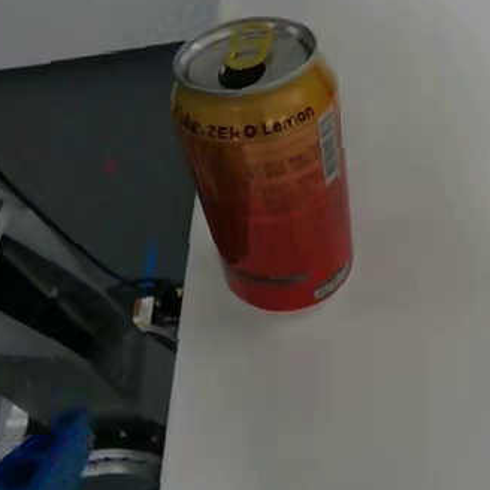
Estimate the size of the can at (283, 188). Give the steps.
Actual span ≈ 12.5 cm
Edges: (228, 22), (320, 299)
Span in the image = √((320 - 228)² + (299 - 22)²) = 292 px
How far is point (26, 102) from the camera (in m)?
1.97
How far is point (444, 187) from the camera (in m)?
0.33
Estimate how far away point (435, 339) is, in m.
0.26
